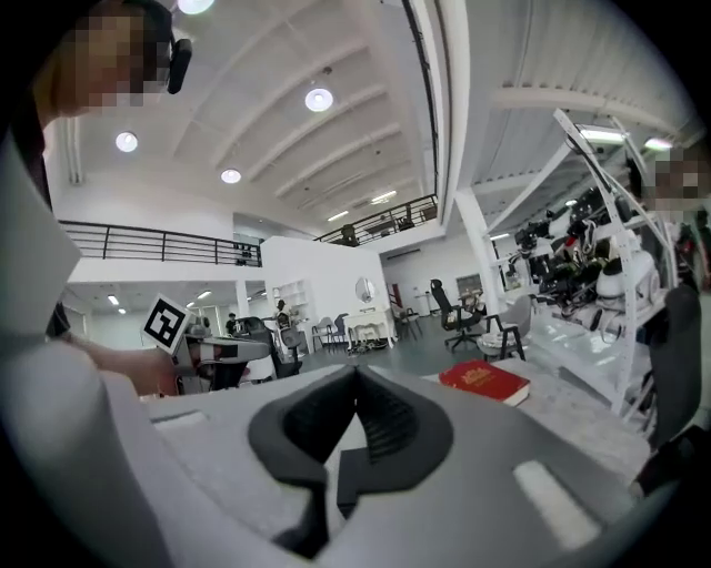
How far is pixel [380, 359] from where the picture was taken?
274 cm.

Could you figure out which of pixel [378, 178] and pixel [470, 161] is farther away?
Pixel [378, 178].

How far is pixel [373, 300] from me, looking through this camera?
381 cm.

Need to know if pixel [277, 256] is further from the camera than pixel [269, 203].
No.

